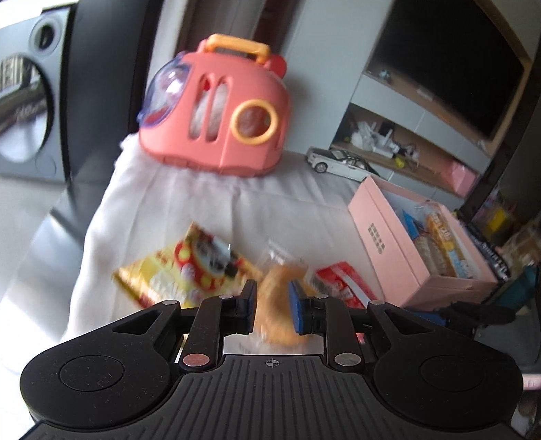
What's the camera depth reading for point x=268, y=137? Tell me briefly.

The photo places point x=268, y=137 at a depth of 320 mm.

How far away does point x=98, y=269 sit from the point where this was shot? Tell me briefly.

The photo places point x=98, y=269 at a depth of 190 mm.

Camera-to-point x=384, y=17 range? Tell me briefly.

The camera is separated from point x=384, y=17 by 1012 mm.

